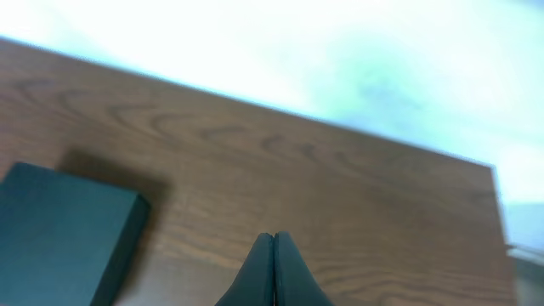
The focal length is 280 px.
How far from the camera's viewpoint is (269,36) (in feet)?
1.586

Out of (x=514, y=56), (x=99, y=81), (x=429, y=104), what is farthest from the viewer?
(x=99, y=81)

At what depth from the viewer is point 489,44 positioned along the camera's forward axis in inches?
16.55

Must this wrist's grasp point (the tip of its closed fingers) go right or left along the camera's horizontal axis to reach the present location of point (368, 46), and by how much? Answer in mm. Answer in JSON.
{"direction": "right", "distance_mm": 166}

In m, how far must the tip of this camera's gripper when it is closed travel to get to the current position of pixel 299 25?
0.436

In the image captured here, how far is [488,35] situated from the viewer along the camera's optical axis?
0.408m

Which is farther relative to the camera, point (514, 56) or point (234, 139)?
point (234, 139)

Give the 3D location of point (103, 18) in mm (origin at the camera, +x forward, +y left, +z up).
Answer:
(527, 321, 258)

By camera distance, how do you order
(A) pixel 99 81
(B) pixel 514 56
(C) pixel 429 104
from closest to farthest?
(B) pixel 514 56 < (C) pixel 429 104 < (A) pixel 99 81

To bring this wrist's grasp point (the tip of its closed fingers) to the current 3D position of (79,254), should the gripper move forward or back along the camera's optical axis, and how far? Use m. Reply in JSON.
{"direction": "forward", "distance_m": 0.305}

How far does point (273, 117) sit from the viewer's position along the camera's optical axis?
2.144ft

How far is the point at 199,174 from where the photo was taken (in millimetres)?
565

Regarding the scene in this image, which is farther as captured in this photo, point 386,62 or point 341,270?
point 341,270

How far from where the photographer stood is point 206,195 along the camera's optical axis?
0.548 m

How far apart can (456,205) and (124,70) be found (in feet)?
2.727

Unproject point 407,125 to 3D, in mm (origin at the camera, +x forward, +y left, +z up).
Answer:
(616, -309, 59)

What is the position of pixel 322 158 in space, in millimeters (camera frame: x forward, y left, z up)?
(624, -120, -15)

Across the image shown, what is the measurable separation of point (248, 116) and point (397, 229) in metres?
0.407

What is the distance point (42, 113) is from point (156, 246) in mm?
382

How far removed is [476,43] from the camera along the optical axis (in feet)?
1.386

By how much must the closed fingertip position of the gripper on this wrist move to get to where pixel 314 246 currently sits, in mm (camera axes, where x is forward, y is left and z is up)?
(440, -87, -150)

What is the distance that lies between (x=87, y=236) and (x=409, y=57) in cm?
59.0

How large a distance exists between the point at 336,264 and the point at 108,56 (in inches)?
26.18

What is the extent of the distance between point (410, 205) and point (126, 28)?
2.285 ft

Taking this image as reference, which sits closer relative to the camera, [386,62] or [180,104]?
[386,62]

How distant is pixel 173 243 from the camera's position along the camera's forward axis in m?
0.501

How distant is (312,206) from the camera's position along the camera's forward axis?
1.870 feet
